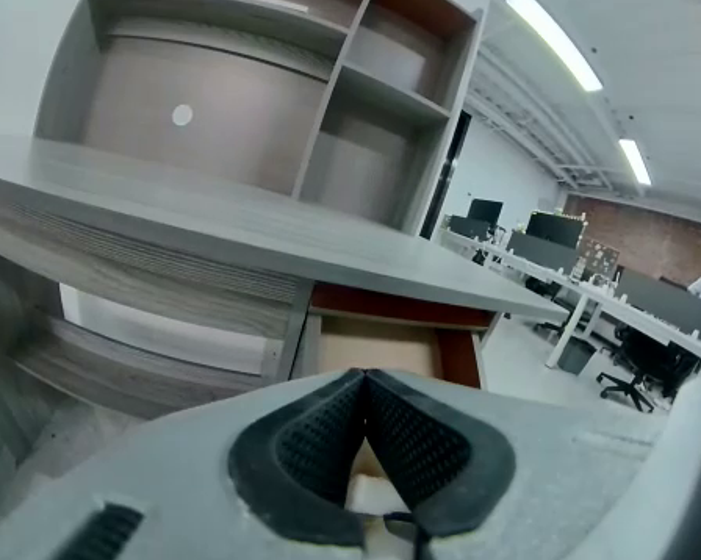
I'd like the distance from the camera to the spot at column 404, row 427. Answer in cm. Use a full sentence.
The distance between the lens and the spot at column 404, row 427 is 7.8 cm.
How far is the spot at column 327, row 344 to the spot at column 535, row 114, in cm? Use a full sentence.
The actual distance between the spot at column 327, row 344 and the spot at column 535, row 114 is close to 399.4 cm.
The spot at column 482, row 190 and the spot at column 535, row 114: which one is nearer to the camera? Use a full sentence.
Comparing how far the spot at column 482, row 190 and the spot at column 535, row 114 are from the camera, the nearer is the spot at column 535, row 114.
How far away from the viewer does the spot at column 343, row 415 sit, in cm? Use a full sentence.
In this image, the depth of the spot at column 343, row 415 is roughly 9.0 cm.
